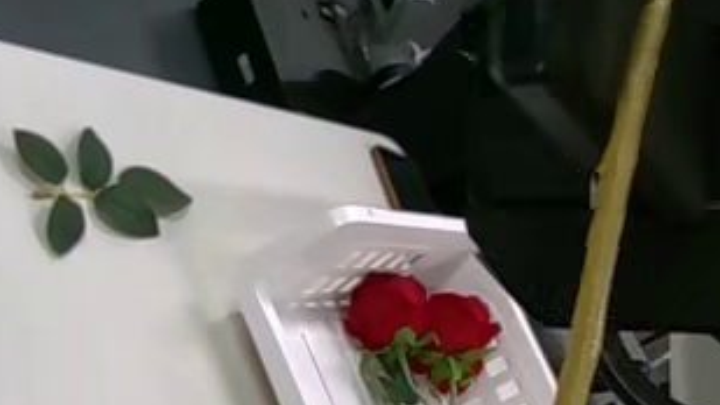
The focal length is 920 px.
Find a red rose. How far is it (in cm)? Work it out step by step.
Pixel: (376, 310)
Edges: (346, 311), (425, 311)
Size in the image = 425 - 346 = 79 px
True size: about 6.8 cm
Depth = focal length * true size / size in the image = 920 * 6.8 / 79 = 79.2 cm
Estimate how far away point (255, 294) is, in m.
0.68
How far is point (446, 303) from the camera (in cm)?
81.0
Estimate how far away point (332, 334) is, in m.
0.78
